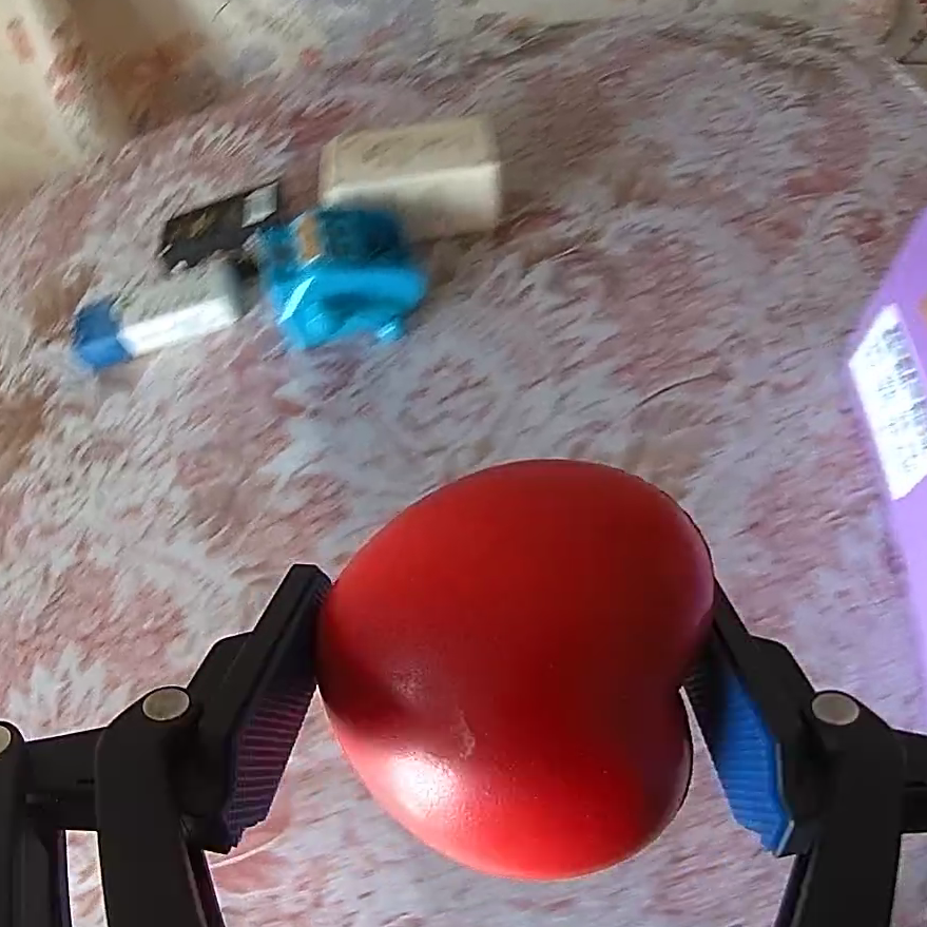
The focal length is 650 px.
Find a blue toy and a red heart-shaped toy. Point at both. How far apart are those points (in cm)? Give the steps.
Blue toy: pixel (335, 272), depth ≈ 30.4 cm
Red heart-shaped toy: pixel (510, 639), depth ≈ 7.9 cm
Offset in the image plane ≈ 12.5 cm
Depth offset = 30.4 − 7.9 = 22.5 cm
Total distance = √(offset in the image plane² + depth offset²) = √(12.5² + 22.5²) = 25.7 cm
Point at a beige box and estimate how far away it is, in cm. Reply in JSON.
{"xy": [435, 177], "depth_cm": 33.8}
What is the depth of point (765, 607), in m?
0.257
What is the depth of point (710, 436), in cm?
30.1
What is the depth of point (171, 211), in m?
0.420
